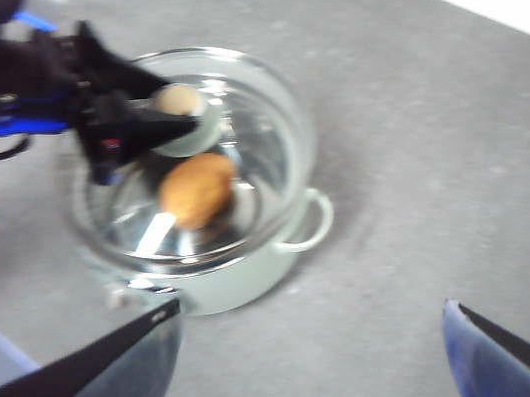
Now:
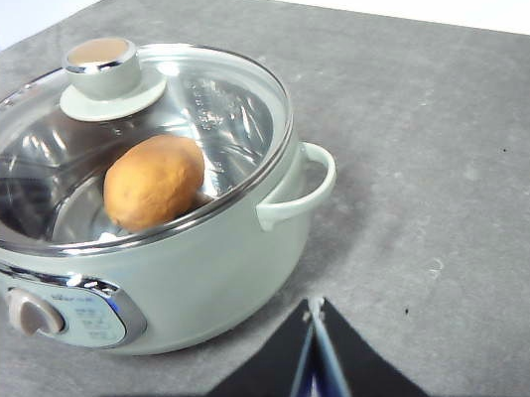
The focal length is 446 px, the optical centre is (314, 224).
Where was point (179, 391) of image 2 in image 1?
[212, 336]
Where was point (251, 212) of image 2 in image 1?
[269, 247]
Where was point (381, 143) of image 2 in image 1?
[372, 142]
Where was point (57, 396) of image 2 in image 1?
hidden
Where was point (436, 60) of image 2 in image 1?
[435, 51]
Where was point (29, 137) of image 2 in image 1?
hidden
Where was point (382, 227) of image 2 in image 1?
[361, 225]
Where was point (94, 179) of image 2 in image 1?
[147, 173]
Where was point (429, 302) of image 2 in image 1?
[383, 291]
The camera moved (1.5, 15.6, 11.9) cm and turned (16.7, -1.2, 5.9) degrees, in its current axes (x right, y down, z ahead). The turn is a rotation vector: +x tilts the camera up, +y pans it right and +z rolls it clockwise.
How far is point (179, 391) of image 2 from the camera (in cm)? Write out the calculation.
Same point in image 1: (212, 336)
Lens distortion: small
Corrected for the turn = (212, 336) rotated by (-16.7, 1.2, -5.9) degrees = (230, 500)
Disparity in y = 500 - 391 = 109 px
Pixels from centre = 500 - 224 = 276 px
Depth = (focal length * move down - pixels from centre * move ahead) / disparity = (446 * 15.6 - 276 * 11.9) / 109 = (6957.6 - 3284.4) / 109 = 3673.2 / 109 = 33.7 cm
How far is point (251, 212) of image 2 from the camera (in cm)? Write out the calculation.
Same point in image 1: (269, 247)
Lens distortion: small
Corrected for the turn = (269, 247) rotated by (-16.7, 1.2, -5.9) degrees = (286, 387)
Disparity in y = 387 - 212 = 175 px
Pixels from centre = 387 - 224 = 163 px
Depth = (focal length * move down - pixels from centre * move ahead) / disparity = (446 * 15.6 - 163 * 11.9) / 175 = (6957.6 - 1939.7) / 175 = 5017.9 / 175 = 28.7 cm
